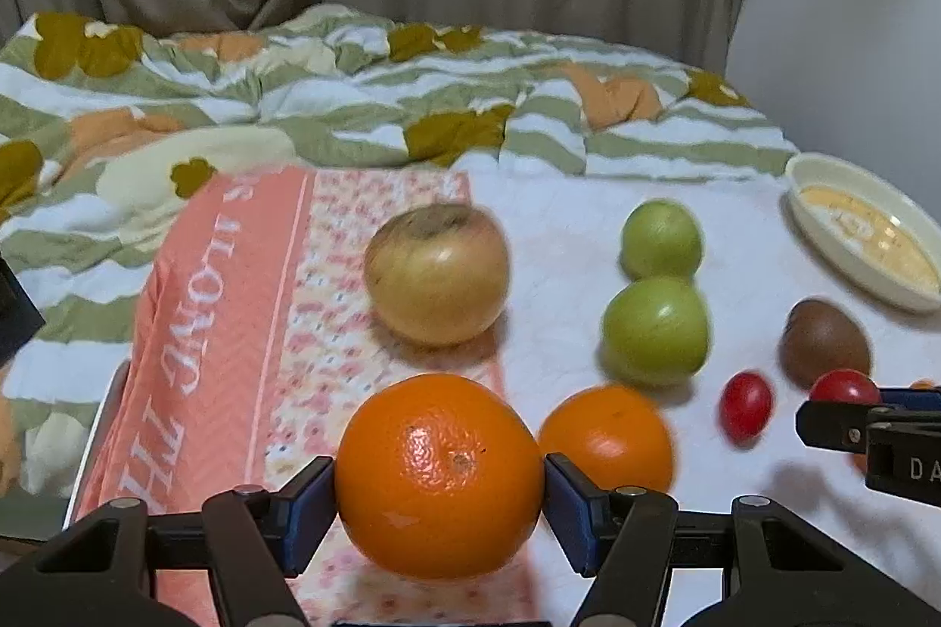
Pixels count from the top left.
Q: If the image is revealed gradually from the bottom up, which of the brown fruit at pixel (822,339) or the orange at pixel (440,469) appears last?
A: The brown fruit.
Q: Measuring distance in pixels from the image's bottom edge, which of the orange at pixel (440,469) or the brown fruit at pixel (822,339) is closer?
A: The orange.
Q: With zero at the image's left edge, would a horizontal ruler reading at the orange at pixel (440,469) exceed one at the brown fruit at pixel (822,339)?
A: No.
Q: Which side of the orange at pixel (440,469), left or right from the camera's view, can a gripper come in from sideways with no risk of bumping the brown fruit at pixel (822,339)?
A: Left.
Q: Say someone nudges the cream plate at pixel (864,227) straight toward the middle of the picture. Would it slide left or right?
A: Left.
